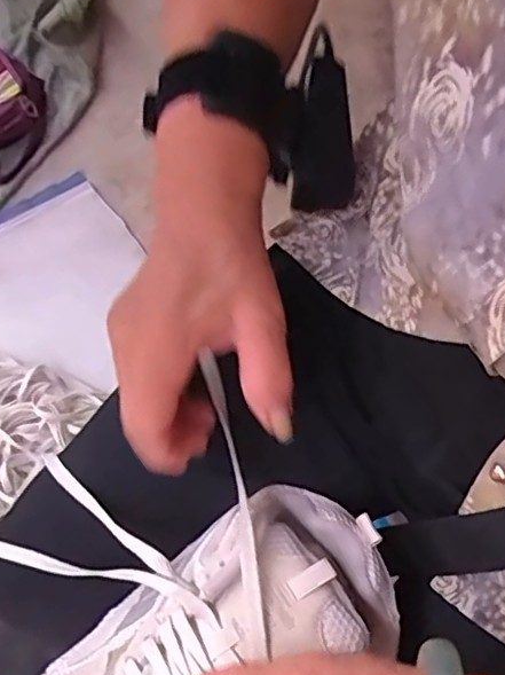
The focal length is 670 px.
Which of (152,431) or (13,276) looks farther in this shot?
(13,276)

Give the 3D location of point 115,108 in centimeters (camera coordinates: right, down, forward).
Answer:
(-18.1, -29.8, 100.3)

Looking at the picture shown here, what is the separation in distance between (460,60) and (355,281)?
134mm

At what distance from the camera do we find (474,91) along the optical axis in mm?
236

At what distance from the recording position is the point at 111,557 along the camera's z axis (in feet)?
1.172

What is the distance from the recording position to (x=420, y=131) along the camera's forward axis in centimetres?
26.0

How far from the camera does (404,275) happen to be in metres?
0.309

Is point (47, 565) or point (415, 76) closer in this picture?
point (415, 76)

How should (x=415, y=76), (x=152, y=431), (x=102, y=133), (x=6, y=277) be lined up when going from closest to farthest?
1. (x=415, y=76)
2. (x=152, y=431)
3. (x=6, y=277)
4. (x=102, y=133)

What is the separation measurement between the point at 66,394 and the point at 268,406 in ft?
1.717

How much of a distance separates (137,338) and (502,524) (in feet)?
0.602

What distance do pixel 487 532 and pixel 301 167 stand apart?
19.4cm

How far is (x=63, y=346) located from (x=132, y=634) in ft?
1.958

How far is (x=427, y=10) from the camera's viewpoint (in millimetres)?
252

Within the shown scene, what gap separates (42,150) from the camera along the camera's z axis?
38.17 inches

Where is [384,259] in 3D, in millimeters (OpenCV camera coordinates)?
(63, -35, 326)

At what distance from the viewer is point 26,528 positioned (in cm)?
40.1

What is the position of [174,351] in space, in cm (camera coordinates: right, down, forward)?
(-3.3, 0.8, 29.9)

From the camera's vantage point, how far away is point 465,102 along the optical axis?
0.238m

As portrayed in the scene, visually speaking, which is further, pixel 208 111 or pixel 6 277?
pixel 6 277

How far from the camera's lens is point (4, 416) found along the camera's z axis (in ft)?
2.504

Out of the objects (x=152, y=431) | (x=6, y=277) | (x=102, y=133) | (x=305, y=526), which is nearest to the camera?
(x=152, y=431)

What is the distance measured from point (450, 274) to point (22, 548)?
0.937 feet
